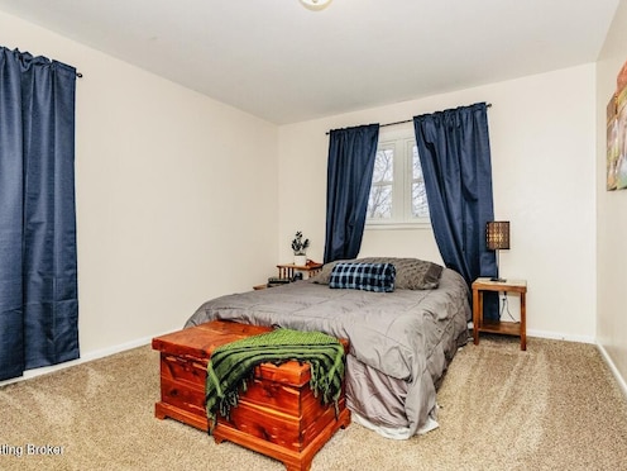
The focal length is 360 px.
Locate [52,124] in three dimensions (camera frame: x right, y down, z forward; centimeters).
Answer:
(-178, -76, 261)

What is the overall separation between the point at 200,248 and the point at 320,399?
252 cm

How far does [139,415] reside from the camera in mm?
1980

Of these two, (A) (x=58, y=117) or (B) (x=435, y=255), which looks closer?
(A) (x=58, y=117)

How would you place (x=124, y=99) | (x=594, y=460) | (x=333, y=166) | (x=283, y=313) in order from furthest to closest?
(x=333, y=166) > (x=124, y=99) > (x=283, y=313) > (x=594, y=460)

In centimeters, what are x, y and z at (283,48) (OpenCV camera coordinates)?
(-22, -145, 279)

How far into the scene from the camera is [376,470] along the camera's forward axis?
1.44 meters

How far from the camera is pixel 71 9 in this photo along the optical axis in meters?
2.40

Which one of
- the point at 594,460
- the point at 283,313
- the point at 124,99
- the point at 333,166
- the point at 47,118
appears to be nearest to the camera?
the point at 594,460

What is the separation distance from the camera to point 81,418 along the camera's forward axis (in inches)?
77.8

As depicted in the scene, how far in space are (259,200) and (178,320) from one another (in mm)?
1668

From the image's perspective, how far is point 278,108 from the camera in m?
4.10

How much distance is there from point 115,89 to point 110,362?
216 centimetres

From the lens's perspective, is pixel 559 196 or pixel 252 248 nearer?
pixel 559 196

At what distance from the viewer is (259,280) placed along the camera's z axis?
4.46 meters

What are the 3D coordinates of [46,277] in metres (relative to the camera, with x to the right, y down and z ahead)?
(-1.79, 0.29, 2.57)

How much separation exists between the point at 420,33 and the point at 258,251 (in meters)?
2.92

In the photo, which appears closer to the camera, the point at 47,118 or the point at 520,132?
the point at 47,118

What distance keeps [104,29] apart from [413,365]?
2984mm

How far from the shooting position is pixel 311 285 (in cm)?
311

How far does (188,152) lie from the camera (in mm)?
3630

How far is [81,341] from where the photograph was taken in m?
2.82

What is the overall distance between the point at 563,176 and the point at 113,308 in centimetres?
398
